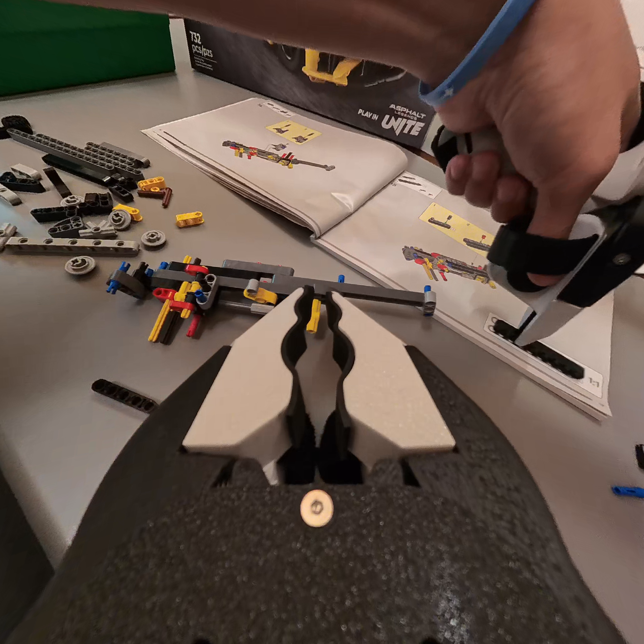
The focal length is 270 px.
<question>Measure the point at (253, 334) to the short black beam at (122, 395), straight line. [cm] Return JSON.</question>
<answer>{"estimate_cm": 11.3}</answer>
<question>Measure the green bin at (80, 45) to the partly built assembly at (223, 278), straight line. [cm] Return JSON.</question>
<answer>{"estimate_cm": 40.0}</answer>
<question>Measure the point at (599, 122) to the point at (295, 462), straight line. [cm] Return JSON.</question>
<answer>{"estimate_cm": 21.5}</answer>
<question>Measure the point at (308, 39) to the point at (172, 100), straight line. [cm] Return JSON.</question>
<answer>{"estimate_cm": 36.2}</answer>
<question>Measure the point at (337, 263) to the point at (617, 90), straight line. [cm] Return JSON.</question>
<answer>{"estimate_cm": 17.9}</answer>
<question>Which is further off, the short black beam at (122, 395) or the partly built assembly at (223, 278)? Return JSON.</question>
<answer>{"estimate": "partly built assembly"}</answer>
